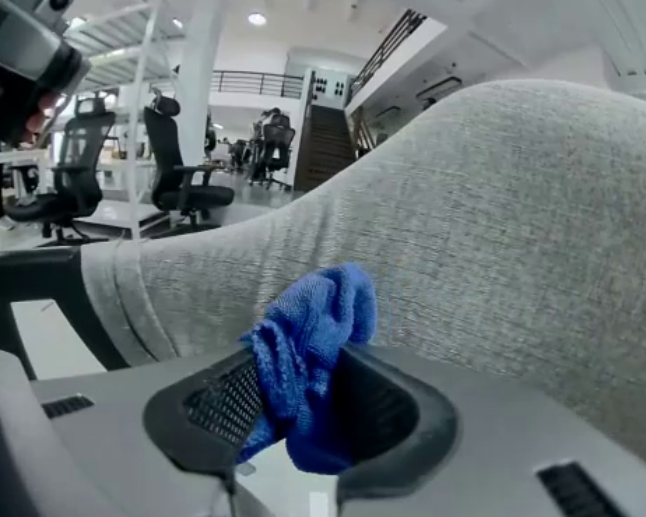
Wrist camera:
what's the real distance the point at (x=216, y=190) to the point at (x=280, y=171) 2.54 m
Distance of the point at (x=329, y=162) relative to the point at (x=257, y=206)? 2.98 m
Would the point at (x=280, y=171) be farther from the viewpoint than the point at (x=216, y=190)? yes
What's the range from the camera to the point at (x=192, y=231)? 1.48 m
